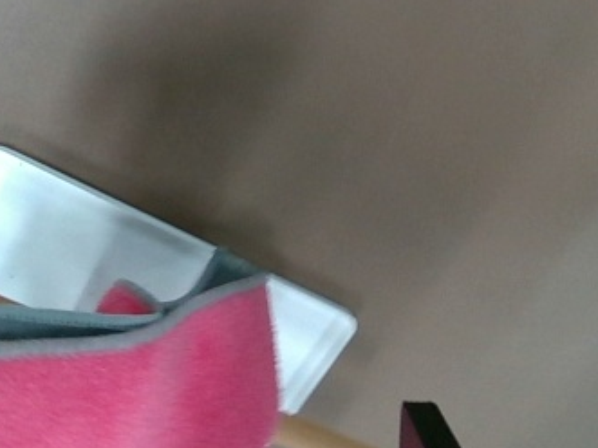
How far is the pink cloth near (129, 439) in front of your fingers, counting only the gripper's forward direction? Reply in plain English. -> For the fingertips to be even with the pink cloth near (129, 439), the arm must advance 9.4cm.
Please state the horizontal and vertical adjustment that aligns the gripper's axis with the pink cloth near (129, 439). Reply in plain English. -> Aligning the claw with the pink cloth near (129, 439) in the gripper's own frame takes 3.2cm to the left and 5.5cm down.
